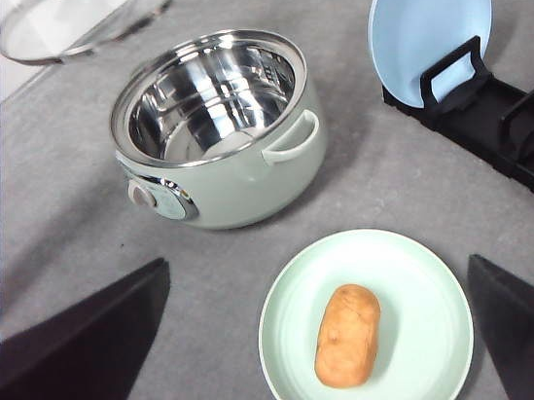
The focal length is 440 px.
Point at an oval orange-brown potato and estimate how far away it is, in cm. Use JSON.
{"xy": [347, 336], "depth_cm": 38.0}
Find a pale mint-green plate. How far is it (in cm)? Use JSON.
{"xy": [426, 303], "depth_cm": 43.1}
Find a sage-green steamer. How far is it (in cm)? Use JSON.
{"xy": [232, 166], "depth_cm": 44.4}
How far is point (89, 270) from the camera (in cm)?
54.7
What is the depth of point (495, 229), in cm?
47.6
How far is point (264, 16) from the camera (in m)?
0.869
